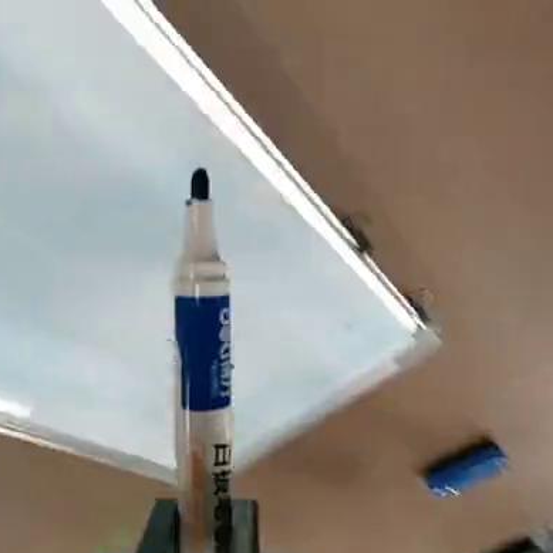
Input: How much is the distance from the blue eraser located at (472,465) to the marker located at (201,276) in m?
Output: 0.712 m
Input: Ignore everything else; how wide is the blue eraser in m?
Output: 0.050 m
Input: Of the marker and the blue eraser, which is a longer way from the camera?
Output: The blue eraser
Input: Can you estimate how long the blue eraser is in m?
Output: 0.107 m
